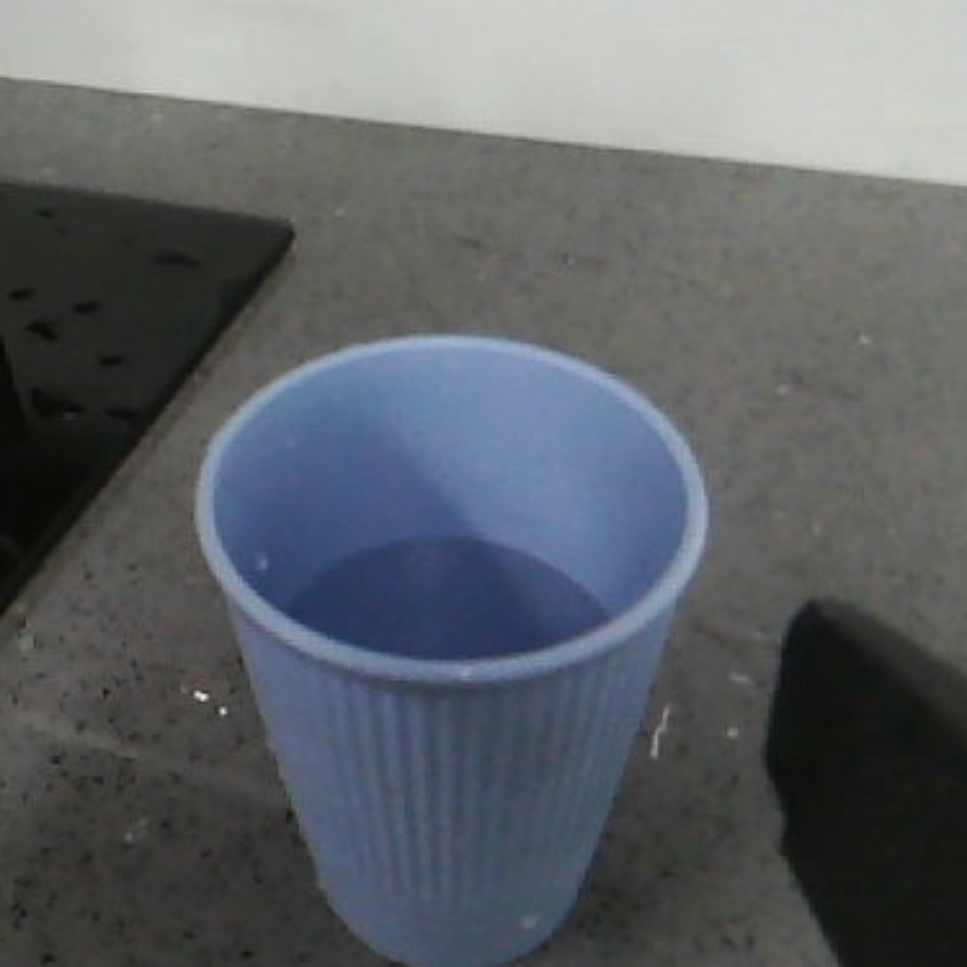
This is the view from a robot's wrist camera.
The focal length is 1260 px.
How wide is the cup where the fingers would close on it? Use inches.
~3.0 inches
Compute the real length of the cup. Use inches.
~4.3 inches
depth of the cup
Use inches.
~10.2 inches
